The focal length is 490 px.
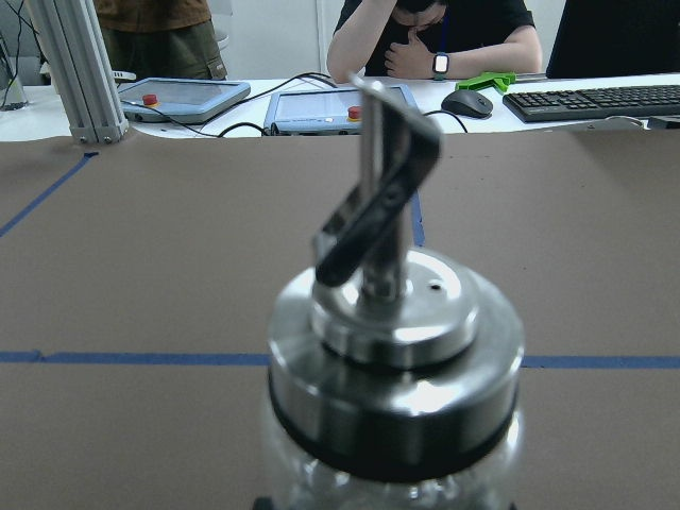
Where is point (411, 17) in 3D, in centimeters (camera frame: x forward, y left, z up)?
(114.2, -16.4, 54.9)

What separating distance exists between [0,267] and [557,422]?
1.472 ft

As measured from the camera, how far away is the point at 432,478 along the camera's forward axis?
5.88 inches

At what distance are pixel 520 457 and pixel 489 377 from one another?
0.452 ft

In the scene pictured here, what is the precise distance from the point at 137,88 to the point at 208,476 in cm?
110.3

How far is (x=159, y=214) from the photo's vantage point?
1.617 feet

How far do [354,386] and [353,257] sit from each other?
1.50 inches

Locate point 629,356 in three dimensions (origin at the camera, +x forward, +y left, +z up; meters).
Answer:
(0.313, -0.184, -0.066)

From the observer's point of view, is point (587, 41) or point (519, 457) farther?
point (587, 41)

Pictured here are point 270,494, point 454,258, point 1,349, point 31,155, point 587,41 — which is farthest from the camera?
point 587,41

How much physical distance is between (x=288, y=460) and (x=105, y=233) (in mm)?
375

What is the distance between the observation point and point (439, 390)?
0.14m

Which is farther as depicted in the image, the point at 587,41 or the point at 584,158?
the point at 587,41

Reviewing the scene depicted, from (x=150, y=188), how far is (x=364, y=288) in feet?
1.48

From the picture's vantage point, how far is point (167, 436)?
0.907 feet

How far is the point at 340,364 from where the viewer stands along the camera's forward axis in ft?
0.49

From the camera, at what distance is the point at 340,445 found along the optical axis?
148 millimetres

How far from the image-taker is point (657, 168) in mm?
536

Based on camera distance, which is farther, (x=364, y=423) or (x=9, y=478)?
(x=9, y=478)

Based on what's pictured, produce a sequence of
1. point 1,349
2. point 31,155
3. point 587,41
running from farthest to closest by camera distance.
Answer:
1. point 587,41
2. point 31,155
3. point 1,349

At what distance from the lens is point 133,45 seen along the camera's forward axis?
1.50 m

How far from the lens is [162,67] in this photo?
1551mm

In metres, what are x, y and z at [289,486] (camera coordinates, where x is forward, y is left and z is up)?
(0.165, 0.017, -0.078)
